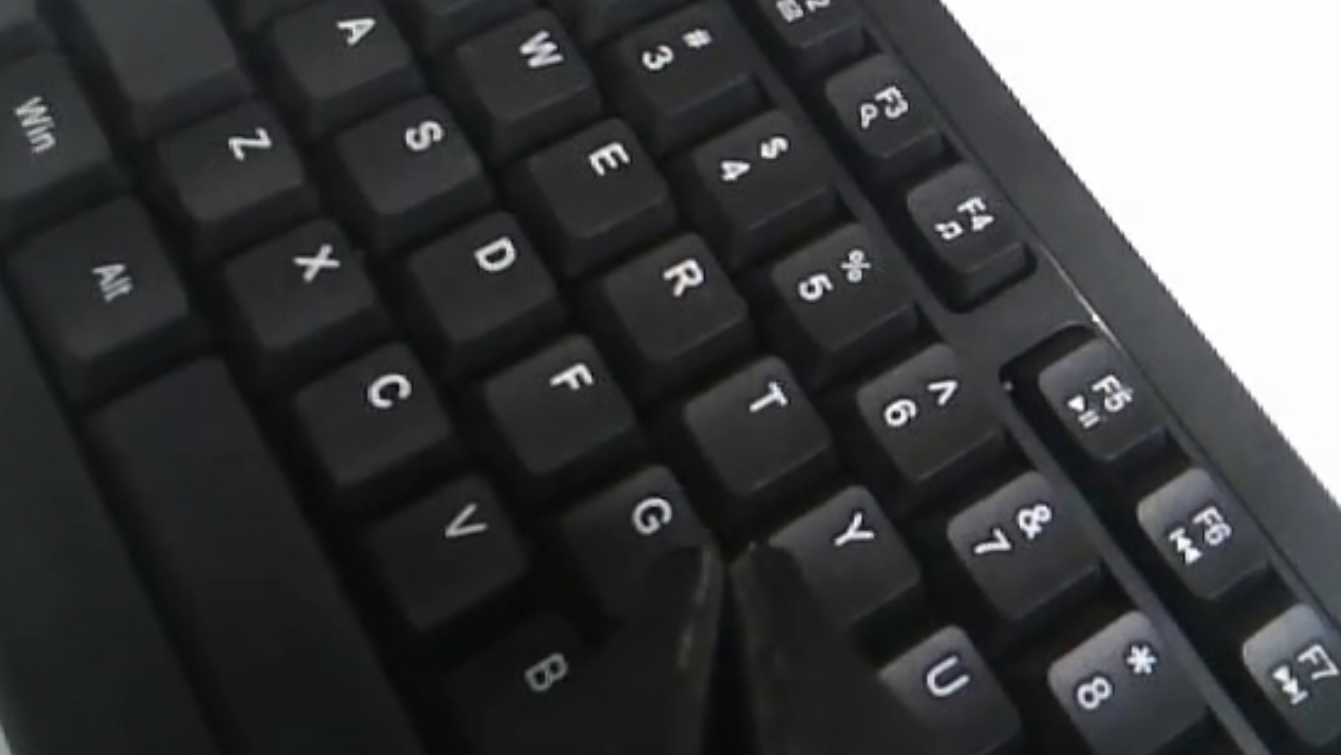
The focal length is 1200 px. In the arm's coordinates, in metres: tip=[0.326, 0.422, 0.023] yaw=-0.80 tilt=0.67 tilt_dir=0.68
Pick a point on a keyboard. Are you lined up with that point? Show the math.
Keyboard: pixel (458, 222)
Going straight down, the gripper lands at: (713, 703)
Offset right in the image ≈ -0.033 m
Offset up in the image ≈ 0.058 m
Image right, in the arm's axes = (cos(yaw), sin(yaw)) = (cos(-0.80), sin(-0.80)) = (0.697, -0.717)
Image up, in the arm's axes = (-sin(yaw), cos(yaw)) = (0.717, 0.697)
Move = offset right · image right + offset up · image up = -0.033 · (0.697, -0.717) + 0.058 · (0.717, 0.697) = (0.019, 0.064) m
New position = tip + move = (0.326, 0.422) + (0.019, 0.064) = (0.345, 0.486) m
Length of the move = √(0.019² + 0.064²) = 0.067 m
Lined up (within 0.02 m)? 0.067 ≥ 0.02, so no
